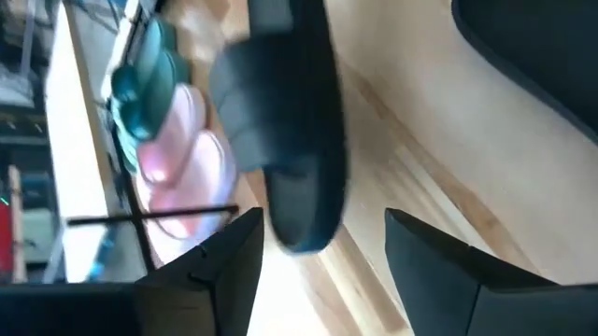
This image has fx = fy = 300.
- Would the black slide seen at 533,35 take up more of the picture if it were relocated to the pink slide seen at 188,178's position?
[1] no [2] yes
- 1
- If a gripper meant to grasp the leftmost of the pink slide seen at 188,178 or the black slide seen at 533,35 in the image slipped onto the other one, which did it end up grasping?
[1] the pink slide [2] the black slide
- 2
- If this photo were rotated 90 degrees counterclockwise, would the pink slide seen at 188,178 be below or above the black slide seen at 533,35?
[1] below [2] above
- 1
- If a loop walks image rows from top to bottom, which of the black slide seen at 533,35 or the pink slide seen at 188,178 does it hit first?
[1] the black slide [2] the pink slide
- 1
